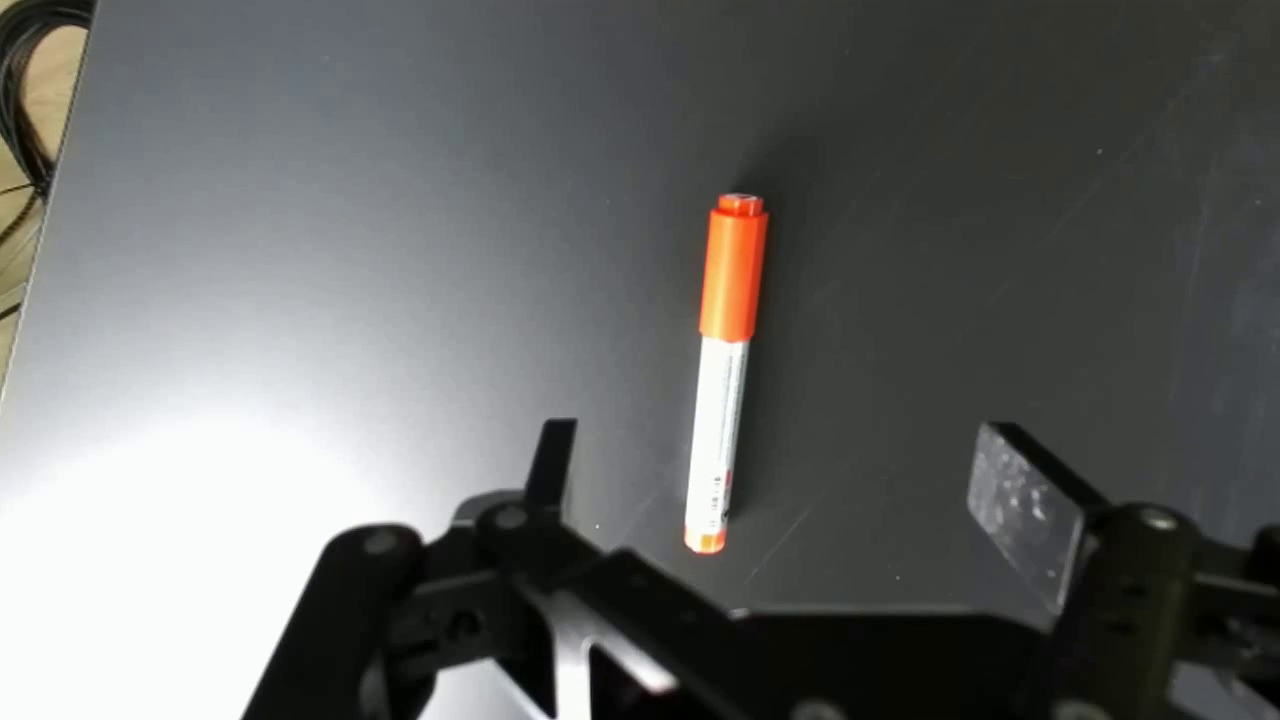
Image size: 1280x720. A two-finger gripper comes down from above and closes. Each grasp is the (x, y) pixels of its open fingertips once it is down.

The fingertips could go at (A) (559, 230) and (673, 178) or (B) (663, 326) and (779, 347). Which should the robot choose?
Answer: B

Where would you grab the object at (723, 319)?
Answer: [[668, 378], [769, 383]]

